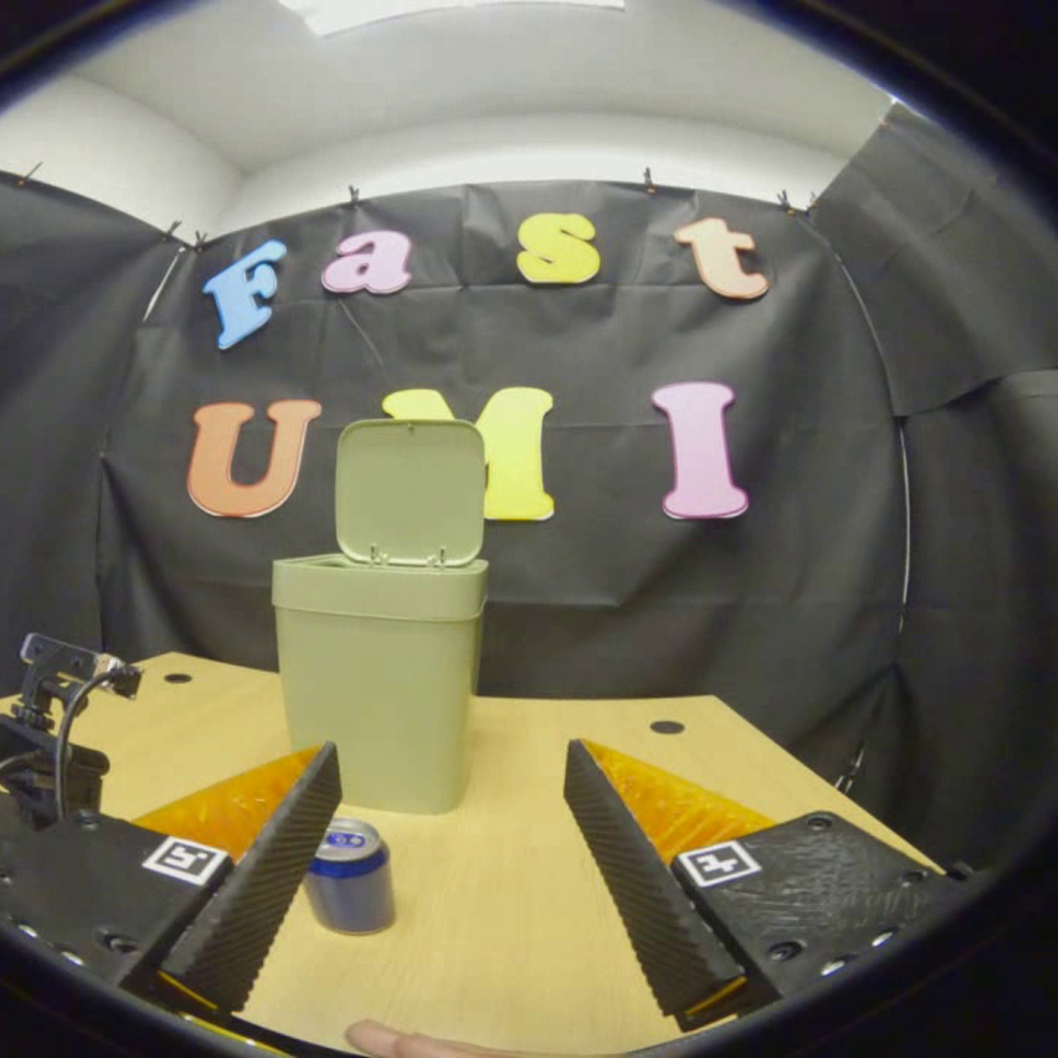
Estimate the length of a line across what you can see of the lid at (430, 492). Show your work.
Actual size ≈ 19.2 cm
Endpoints: (337, 490), (482, 494)
Apparent size = √((482 - 337)² + (494 - 490)²) = 145 px
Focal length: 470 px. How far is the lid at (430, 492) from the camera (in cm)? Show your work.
Depth = focal length · actual size / apparent size = 470 · 19.2 / 145 = 62.2 cm
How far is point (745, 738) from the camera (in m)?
0.557
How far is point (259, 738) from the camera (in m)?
0.573
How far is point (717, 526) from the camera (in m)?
0.776
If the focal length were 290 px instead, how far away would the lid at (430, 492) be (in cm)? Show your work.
Depth = focal length · actual size / apparent size = 290 · 19.2 / 145 = 38.4 cm
